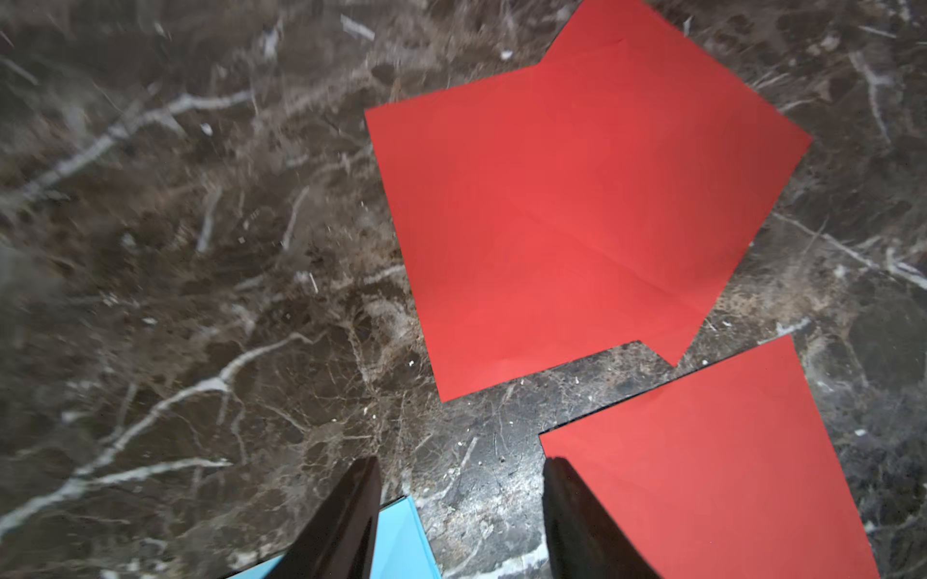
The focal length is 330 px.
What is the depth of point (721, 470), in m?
0.21
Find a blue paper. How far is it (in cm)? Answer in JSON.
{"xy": [403, 559], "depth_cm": 20.1}
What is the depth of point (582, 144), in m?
0.22
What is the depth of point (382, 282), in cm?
21.1
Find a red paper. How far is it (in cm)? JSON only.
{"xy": [706, 463], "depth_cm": 21.5}
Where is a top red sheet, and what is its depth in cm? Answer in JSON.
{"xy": [584, 179], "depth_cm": 22.2}
